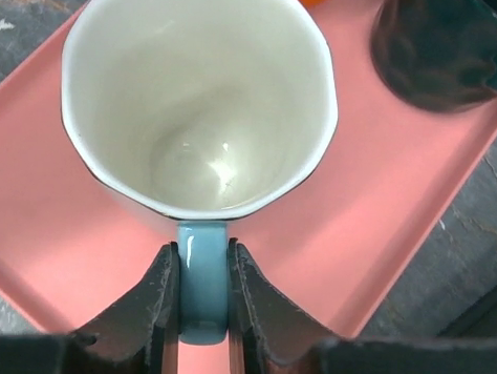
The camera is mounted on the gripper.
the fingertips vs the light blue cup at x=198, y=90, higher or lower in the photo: Lower.
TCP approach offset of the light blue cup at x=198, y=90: 7.0 cm.
